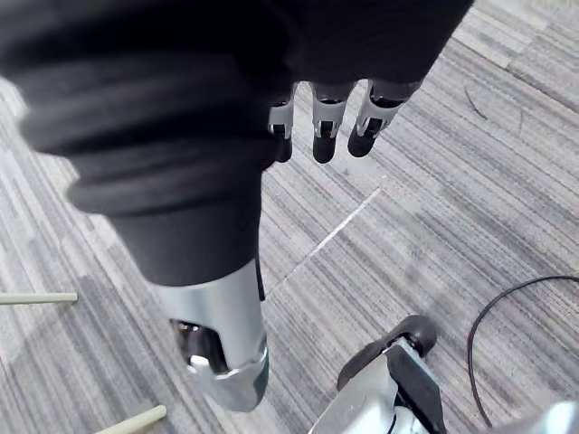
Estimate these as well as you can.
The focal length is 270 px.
what depth is the surface at (x=324, y=127) at
Answer in meters. Reply in plain English.
Answer: The camera is separated from the surface at (x=324, y=127) by 0.169 m.
what's the real distance the surface at (x=255, y=205) to the surface at (x=513, y=344)
Answer in meters. Reply in plain English.
Answer: Straight-line distance, the surface at (x=255, y=205) to the surface at (x=513, y=344): 0.539 m.
Tell me the distance from the viewpoint to the surface at (x=255, y=205). Answer in meters. Reply in plain English.
Answer: The surface at (x=255, y=205) appears at a camera distance of 0.060 m.
